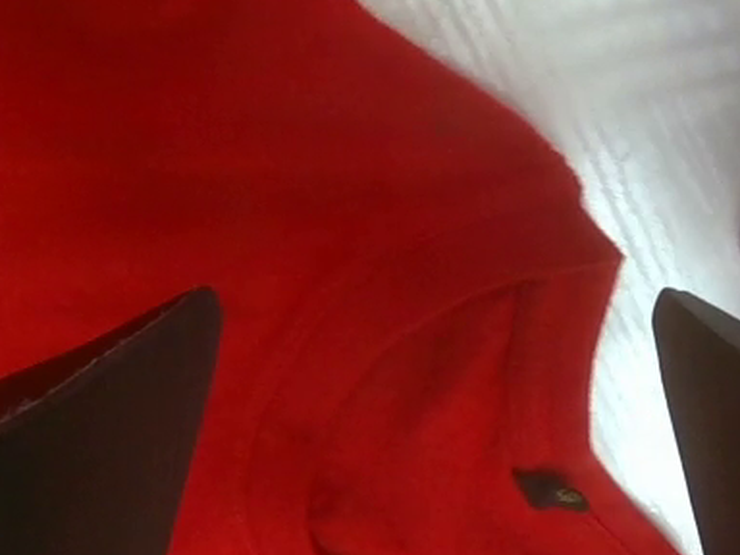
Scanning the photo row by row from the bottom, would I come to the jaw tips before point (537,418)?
no

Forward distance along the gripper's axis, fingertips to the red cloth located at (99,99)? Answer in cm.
4.5cm

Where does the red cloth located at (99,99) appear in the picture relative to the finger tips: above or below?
above

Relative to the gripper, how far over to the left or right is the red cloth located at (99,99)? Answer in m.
0.074m to the left

